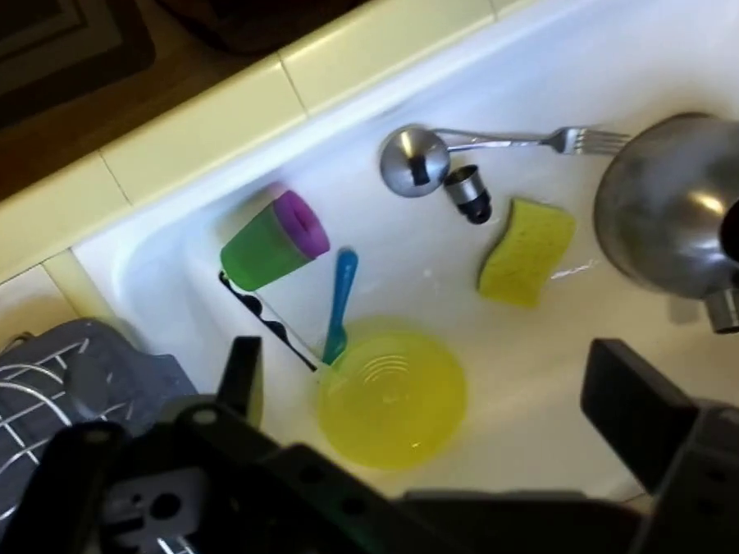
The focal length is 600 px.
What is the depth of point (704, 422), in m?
0.115
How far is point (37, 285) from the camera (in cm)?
50.8
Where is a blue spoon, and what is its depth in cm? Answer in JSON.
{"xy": [346, 255], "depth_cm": 67.9}
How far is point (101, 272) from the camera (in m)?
0.529
